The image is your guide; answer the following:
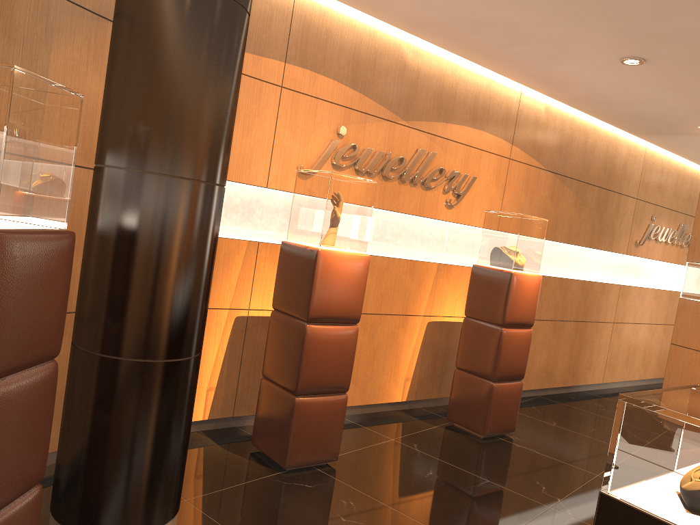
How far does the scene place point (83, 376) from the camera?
108 inches

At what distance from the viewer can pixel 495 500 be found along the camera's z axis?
409cm

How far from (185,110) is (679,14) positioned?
3.15 m

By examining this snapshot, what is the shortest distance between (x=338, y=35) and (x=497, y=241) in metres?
2.21

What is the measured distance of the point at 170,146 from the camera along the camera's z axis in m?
2.67

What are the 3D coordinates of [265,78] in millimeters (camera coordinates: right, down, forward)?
(-605, -1316, 4347)

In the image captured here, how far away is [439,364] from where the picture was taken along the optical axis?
600cm

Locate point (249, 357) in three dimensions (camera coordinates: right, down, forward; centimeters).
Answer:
(-77, 73, 461)

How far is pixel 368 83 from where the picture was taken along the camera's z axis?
4931mm

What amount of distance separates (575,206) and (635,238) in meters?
1.59

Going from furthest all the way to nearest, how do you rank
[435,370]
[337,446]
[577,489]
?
1. [435,370]
2. [577,489]
3. [337,446]

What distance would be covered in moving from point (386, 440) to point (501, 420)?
1147 millimetres

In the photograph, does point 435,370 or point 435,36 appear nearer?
point 435,36

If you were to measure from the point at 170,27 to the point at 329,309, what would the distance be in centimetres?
200

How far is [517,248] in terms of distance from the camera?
523 centimetres

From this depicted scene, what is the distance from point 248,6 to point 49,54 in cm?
108

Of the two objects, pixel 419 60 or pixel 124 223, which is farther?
pixel 419 60

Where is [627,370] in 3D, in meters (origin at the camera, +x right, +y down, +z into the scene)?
(3.90, 1.51, 8.53)

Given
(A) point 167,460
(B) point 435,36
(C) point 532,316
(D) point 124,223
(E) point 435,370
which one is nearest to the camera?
(D) point 124,223

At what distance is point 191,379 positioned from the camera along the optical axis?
116 inches

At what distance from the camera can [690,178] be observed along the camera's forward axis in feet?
29.2

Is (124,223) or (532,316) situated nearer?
(124,223)

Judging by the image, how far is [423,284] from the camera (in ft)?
18.7
